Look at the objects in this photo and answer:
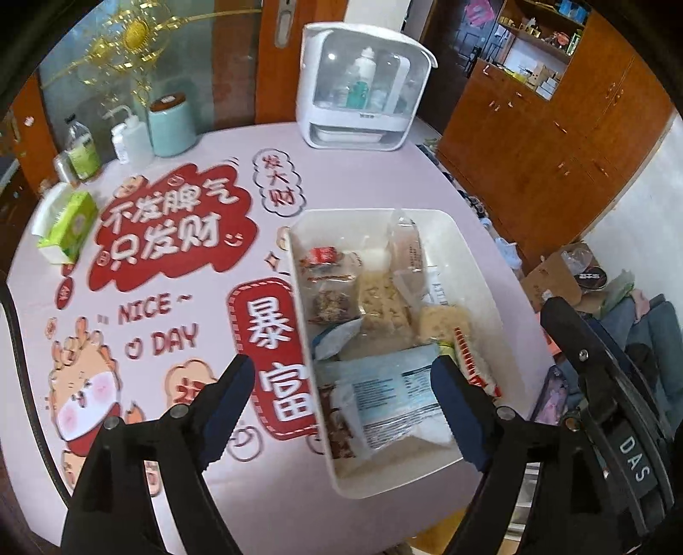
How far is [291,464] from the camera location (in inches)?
9.70

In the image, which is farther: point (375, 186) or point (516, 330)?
point (375, 186)

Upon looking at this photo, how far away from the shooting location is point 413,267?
30.6 centimetres

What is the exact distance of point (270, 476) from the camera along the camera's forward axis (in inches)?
9.22

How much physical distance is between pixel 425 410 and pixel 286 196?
401mm

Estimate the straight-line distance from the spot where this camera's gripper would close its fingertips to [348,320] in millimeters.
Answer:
179

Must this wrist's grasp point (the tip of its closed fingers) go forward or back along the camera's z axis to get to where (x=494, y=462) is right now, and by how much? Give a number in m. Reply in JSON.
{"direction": "back", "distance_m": 0.079}

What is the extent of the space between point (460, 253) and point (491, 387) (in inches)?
7.55

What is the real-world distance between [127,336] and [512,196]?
81.87 inches

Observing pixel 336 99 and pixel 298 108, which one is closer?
pixel 336 99

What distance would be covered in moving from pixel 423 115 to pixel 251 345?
10.923ft

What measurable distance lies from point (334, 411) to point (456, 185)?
2.142 metres

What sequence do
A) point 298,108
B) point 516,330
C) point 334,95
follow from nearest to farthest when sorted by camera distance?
point 516,330 < point 334,95 < point 298,108

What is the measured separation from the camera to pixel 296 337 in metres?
0.325

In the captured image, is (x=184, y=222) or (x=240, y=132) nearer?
(x=184, y=222)

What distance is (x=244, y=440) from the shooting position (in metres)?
0.250

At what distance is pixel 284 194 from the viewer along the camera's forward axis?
1.457 ft

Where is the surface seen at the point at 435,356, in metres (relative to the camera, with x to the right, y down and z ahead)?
(0.113, 0.079, 0.288)

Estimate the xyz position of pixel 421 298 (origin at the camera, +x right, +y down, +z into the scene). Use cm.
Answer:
(11.0, 1.2, 34.2)

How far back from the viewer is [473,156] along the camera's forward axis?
66.59 inches

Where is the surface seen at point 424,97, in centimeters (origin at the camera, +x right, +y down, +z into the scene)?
(101.9, -231.4, 242.3)

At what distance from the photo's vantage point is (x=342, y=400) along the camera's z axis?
0.237m

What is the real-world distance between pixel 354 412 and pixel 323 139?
538 millimetres

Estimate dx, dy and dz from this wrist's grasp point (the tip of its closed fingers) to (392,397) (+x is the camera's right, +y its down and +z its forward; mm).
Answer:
(57, 80, 129)

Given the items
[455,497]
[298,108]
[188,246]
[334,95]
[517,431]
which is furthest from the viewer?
[298,108]

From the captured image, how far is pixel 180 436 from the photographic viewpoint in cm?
6.0

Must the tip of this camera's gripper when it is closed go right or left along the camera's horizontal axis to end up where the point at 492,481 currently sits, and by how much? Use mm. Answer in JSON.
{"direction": "right", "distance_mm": 40}
